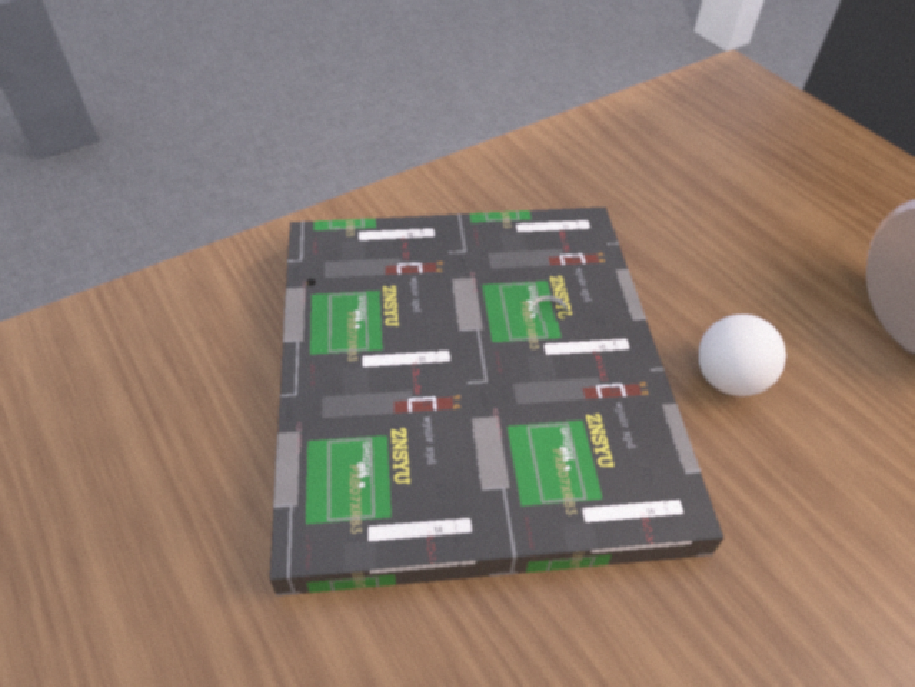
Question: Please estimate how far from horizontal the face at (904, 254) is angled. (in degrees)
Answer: 90 degrees

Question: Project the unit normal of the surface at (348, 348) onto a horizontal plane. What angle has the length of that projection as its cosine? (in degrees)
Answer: 90 degrees

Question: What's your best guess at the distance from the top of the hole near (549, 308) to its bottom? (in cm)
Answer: 0.3 cm

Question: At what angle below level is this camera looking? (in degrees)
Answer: 50 degrees

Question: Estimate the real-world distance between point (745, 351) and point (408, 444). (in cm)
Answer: 16.2 cm

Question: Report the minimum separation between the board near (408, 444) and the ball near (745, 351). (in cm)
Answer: 1.9 cm

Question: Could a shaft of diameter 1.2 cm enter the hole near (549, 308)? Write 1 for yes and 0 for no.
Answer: 1

